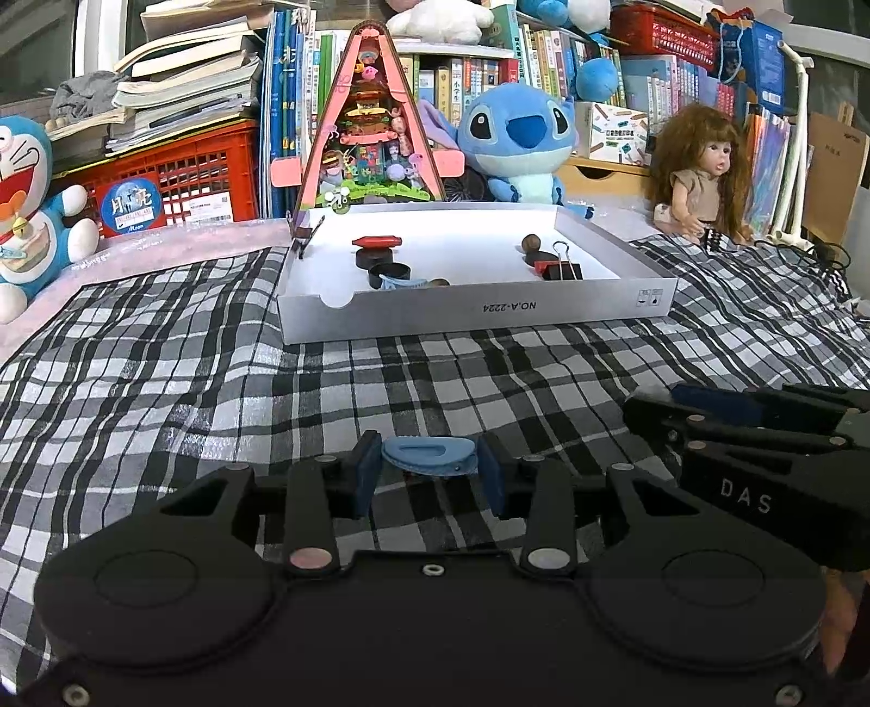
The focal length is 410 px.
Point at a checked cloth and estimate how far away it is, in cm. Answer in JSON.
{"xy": [218, 392], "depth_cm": 20.4}
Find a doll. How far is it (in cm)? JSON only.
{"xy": [702, 174], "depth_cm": 49.1}
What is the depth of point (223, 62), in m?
0.356
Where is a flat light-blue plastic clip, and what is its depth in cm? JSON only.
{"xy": [430, 454], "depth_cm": 14.2}
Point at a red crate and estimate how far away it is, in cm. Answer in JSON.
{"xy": [180, 185], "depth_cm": 42.8}
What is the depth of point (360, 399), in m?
0.202
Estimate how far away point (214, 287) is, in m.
0.303
